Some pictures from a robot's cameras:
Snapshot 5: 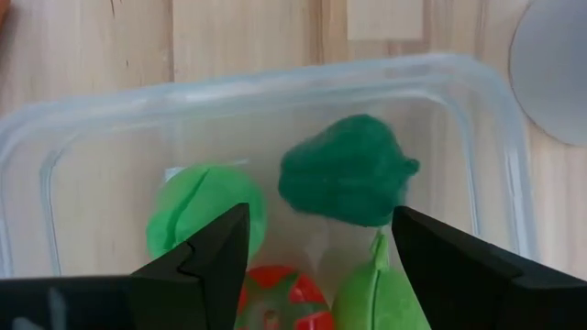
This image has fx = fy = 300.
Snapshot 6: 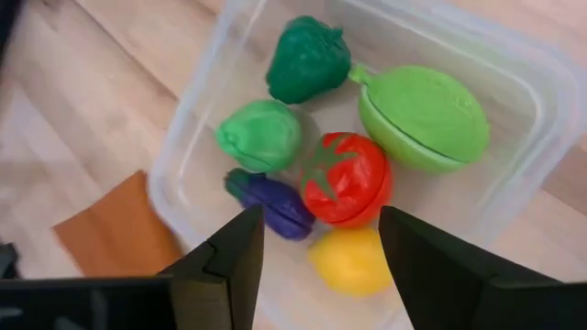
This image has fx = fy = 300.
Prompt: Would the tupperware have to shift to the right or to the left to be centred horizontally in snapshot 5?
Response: Right

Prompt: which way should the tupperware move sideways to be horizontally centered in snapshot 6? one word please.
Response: Left

